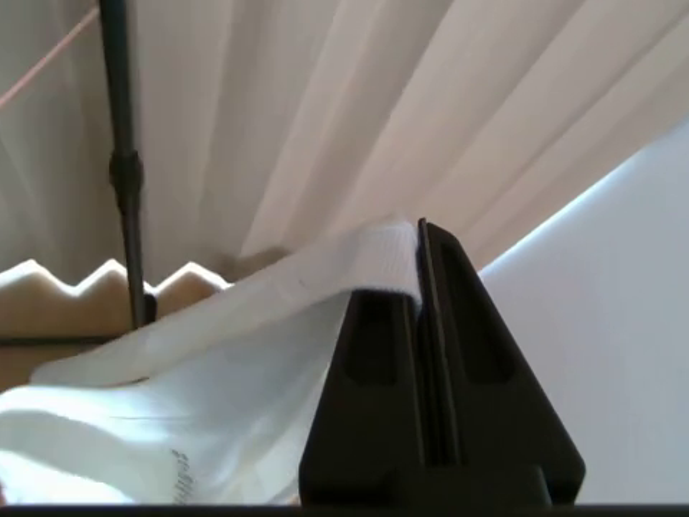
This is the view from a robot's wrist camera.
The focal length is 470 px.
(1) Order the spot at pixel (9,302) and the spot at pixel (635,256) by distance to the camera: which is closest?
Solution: spot at pixel (635,256)
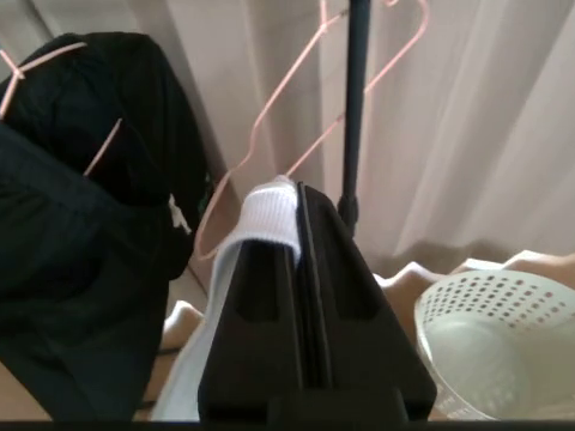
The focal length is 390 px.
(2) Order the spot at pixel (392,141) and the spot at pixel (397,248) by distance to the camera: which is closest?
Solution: spot at pixel (392,141)
